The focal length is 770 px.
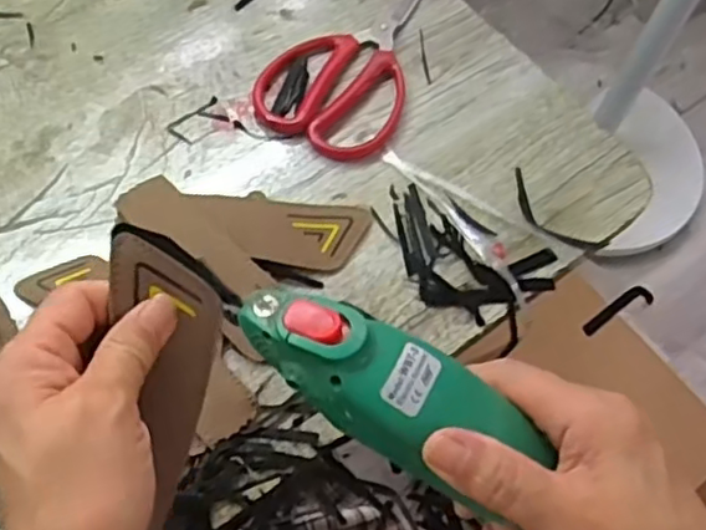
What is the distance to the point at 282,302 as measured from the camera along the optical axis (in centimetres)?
28.8

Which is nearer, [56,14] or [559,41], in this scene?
[56,14]

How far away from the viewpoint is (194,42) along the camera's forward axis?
1.804 ft

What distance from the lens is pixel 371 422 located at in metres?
0.278

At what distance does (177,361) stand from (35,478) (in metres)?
0.080

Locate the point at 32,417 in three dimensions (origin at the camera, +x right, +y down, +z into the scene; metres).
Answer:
(-0.103, 0.049, 0.242)

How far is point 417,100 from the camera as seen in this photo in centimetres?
54.1

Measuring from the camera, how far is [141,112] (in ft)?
1.694

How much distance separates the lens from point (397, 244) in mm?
480

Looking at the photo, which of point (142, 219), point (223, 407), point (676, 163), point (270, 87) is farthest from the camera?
point (676, 163)

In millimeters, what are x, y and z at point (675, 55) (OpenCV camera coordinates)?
(562, -366, 1368)

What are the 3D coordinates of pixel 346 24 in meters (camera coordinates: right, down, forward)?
(-0.005, -0.179, 0.573)

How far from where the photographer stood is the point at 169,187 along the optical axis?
0.481m

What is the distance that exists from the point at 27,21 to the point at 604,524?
50.6cm

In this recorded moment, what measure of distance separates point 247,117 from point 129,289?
25.7cm

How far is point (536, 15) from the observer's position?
1276 millimetres

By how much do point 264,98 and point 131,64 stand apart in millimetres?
101

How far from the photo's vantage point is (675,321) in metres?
1.105

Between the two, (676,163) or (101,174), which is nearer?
(101,174)

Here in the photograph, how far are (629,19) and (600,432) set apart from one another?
1266mm

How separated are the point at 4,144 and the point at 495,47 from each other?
35.0cm

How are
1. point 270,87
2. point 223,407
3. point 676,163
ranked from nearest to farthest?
point 223,407 < point 270,87 < point 676,163
